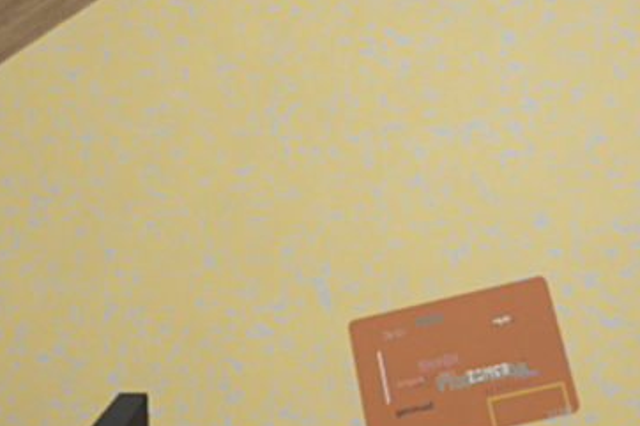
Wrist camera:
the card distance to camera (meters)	0.31
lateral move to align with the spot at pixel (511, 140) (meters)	0.05 to the right
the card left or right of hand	right
